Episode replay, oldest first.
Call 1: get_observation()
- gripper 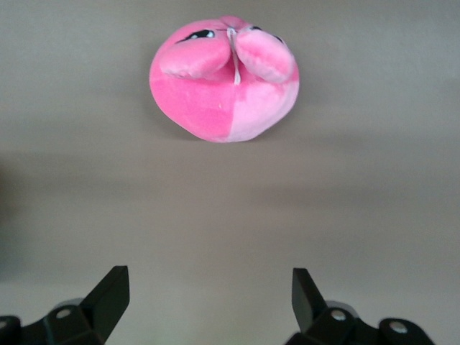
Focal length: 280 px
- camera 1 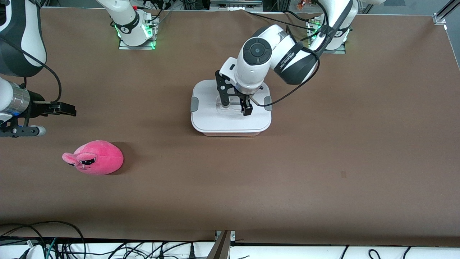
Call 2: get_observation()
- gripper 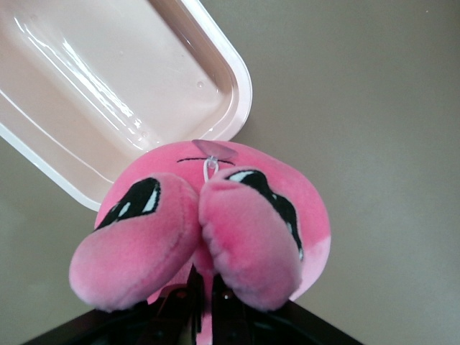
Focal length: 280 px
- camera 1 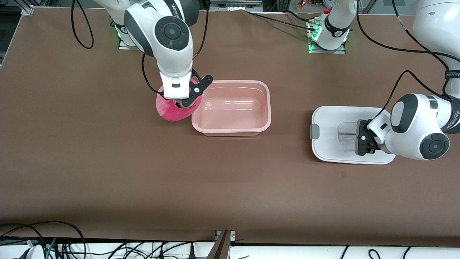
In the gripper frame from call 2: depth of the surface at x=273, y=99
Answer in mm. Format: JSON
{"value_mm": 418}
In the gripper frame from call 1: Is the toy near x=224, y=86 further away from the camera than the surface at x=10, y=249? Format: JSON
{"value": false}
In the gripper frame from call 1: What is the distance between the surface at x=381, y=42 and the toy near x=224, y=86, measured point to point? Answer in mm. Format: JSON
{"value_mm": 289}
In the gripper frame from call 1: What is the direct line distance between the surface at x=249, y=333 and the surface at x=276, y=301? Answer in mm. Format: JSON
{"value_mm": 101}
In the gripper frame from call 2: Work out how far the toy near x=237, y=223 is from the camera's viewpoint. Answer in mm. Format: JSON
{"value_mm": 102}
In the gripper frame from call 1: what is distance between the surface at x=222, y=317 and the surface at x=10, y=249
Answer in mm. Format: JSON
{"value_mm": 421}
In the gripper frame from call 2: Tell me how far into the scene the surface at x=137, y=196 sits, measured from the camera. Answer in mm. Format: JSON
{"value_mm": 114}
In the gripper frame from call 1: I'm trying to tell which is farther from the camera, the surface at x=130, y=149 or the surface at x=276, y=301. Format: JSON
{"value": "surface at x=276, y=301"}
